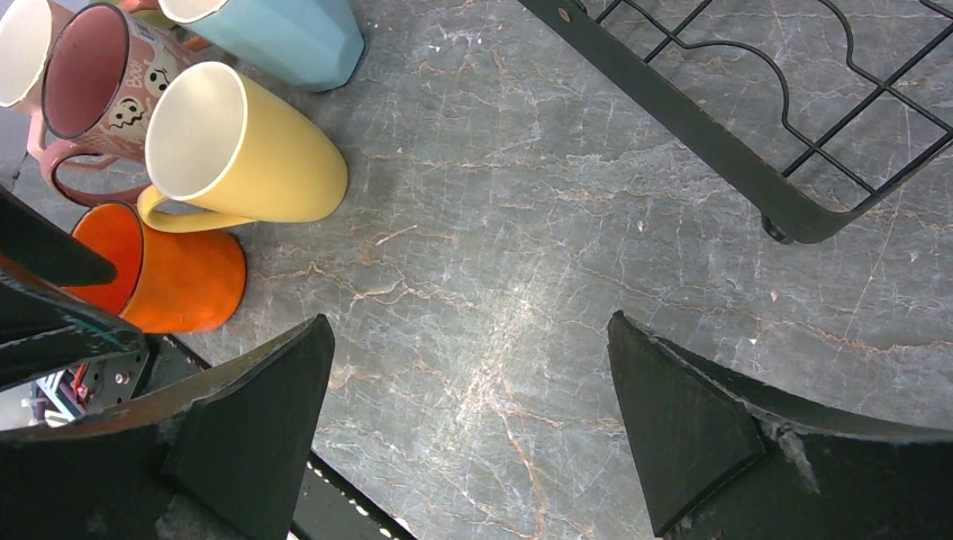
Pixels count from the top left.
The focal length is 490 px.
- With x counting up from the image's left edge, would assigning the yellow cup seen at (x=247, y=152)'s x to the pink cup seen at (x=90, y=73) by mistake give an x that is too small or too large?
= too large
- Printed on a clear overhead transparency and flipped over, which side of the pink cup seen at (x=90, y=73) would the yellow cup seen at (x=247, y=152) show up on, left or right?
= left
